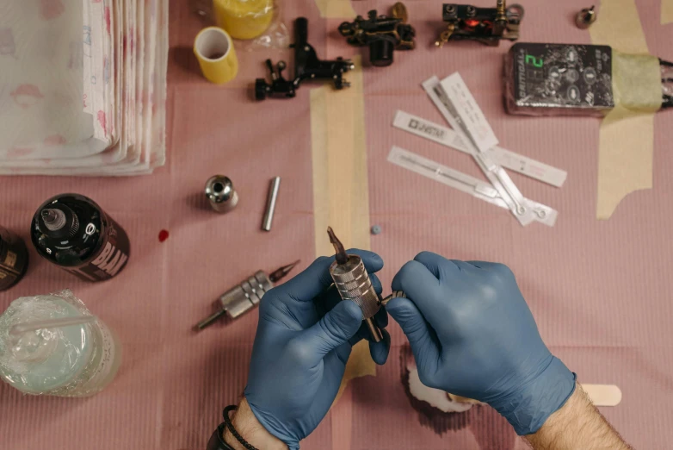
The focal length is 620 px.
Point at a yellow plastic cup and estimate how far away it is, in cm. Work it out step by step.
Pixel: (216, 55)
Edge pixels: (206, 28), (225, 82)
Size in the image = sqrt((225 - 206)**2 + (82 - 28)**2) = 57 px
Real size ~ 6.0 cm
Depth = focal length * real size / size in the image = 620 * 6.0 / 57 = 65.3 cm
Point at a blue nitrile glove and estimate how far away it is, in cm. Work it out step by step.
Pixel: (306, 348)
Edge pixels: (270, 431), (349, 250)
Size in the image = sqrt((349 - 270)**2 + (431 - 250)**2) = 197 px
Real size ~ 17.4 cm
Depth = focal length * real size / size in the image = 620 * 17.4 / 197 = 54.8 cm
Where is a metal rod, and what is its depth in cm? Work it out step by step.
Pixel: (271, 203)
Edge pixels: (265, 230), (276, 177)
Size in the image = sqrt((276 - 265)**2 + (230 - 177)**2) = 54 px
Real size ~ 5.7 cm
Depth = focal length * real size / size in the image = 620 * 5.7 / 54 = 65.4 cm
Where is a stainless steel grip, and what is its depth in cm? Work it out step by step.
Pixel: (357, 290)
Edge pixels: (344, 264), (381, 338)
Size in the image = sqrt((381 - 344)**2 + (338 - 264)**2) = 83 px
Real size ~ 6.6 cm
Depth = focal length * real size / size in the image = 620 * 6.6 / 83 = 49.3 cm
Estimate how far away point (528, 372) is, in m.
0.55
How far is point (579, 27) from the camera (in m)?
0.69
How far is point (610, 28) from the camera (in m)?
0.69
